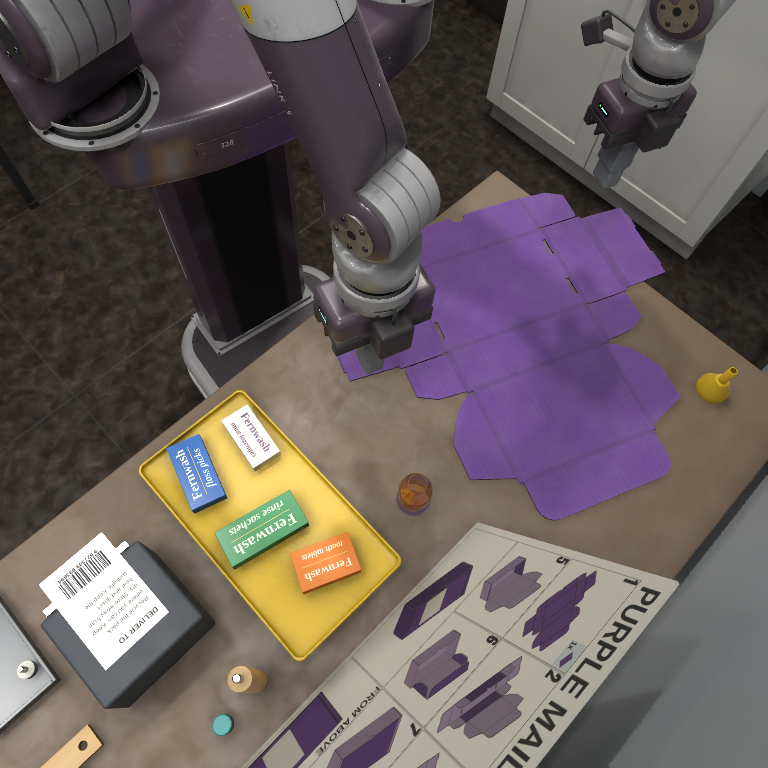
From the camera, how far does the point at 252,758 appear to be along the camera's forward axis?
0.672 m

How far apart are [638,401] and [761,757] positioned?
0.535m

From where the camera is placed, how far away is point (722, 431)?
2.825 feet

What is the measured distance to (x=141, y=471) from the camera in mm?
793

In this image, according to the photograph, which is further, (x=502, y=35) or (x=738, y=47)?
(x=502, y=35)

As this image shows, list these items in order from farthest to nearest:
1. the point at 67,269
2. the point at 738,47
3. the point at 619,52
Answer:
1. the point at 67,269
2. the point at 619,52
3. the point at 738,47

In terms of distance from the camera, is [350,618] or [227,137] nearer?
[227,137]

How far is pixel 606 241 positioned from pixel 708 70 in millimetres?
851

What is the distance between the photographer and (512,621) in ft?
1.959

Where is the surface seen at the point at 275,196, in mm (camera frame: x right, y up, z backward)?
(-197, 341, -1200)

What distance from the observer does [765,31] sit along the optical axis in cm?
138.1

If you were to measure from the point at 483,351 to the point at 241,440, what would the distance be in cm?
34.0

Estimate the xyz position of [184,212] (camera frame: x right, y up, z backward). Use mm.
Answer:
(-329, 282, -1087)

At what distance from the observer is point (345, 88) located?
378 mm

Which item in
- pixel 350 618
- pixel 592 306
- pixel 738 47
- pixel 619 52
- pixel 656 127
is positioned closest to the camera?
pixel 656 127

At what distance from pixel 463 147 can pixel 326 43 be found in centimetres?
187.8

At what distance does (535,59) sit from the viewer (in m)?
1.856

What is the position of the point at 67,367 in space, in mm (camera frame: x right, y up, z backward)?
(-831, 43, -1733)

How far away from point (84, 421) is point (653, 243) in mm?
1687

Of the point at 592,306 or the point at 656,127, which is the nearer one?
the point at 656,127

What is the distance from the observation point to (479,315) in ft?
3.007

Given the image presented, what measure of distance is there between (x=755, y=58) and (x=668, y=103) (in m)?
1.020

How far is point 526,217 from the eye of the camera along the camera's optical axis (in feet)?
3.261
